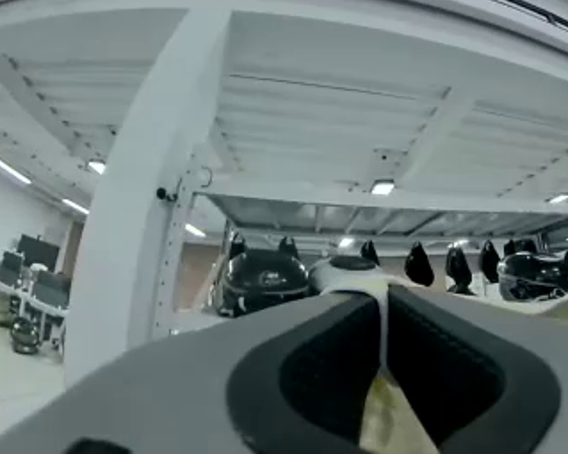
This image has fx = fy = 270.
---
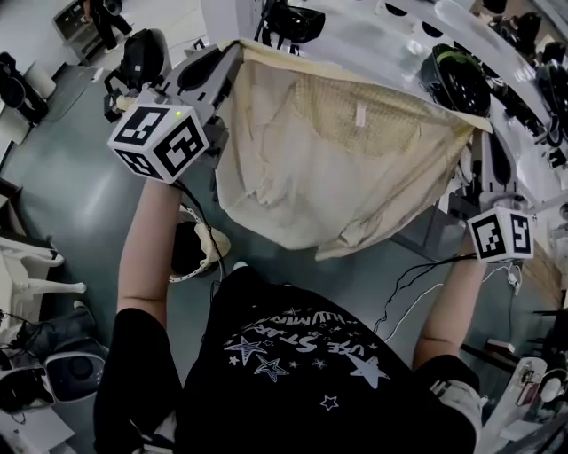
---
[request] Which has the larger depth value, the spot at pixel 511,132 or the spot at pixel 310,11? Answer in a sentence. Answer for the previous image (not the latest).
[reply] The spot at pixel 511,132 sits farther back.
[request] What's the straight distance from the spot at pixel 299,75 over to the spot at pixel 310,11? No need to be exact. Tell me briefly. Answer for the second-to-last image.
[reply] 0.7 metres or so.
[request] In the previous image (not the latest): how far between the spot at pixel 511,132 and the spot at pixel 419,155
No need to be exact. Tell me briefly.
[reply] Best guess: 0.9 metres.
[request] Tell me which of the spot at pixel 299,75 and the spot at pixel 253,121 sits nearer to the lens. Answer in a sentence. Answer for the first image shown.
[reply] That's the spot at pixel 299,75.
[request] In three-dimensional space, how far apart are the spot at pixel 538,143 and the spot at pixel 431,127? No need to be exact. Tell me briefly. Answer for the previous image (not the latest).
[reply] About 1.3 metres apart.
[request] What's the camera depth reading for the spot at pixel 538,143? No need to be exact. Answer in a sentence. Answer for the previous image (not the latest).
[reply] The camera is 1.8 metres from the spot at pixel 538,143.
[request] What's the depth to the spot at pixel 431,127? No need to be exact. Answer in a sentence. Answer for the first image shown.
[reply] The depth is 1.9 metres.
